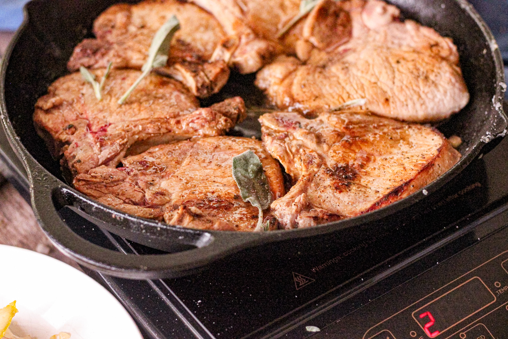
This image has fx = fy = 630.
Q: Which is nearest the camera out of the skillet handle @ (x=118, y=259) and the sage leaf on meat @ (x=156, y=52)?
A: the skillet handle
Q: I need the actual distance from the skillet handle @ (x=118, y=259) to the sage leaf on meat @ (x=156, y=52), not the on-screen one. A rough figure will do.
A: about 20 centimetres
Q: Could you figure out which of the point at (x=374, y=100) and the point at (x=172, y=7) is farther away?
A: the point at (x=172, y=7)
